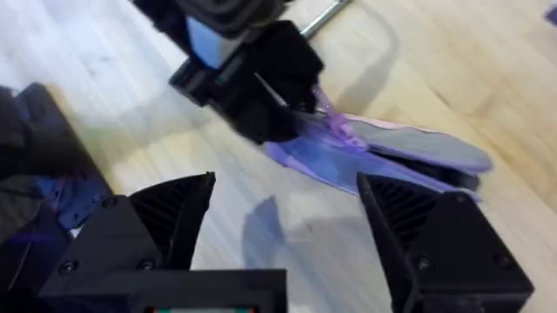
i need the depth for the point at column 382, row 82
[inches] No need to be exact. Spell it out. Fifteen inches
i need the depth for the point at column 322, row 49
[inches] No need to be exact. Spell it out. Sixteen inches
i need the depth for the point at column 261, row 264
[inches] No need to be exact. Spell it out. Fourteen inches
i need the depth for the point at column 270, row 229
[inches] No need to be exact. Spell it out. Fifteen inches
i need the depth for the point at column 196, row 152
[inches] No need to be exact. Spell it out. Sixteen inches
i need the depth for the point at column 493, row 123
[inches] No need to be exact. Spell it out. Fourteen inches
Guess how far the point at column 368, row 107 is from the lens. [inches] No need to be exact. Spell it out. Fifteen inches
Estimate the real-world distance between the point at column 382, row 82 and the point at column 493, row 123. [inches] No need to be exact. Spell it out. Five inches
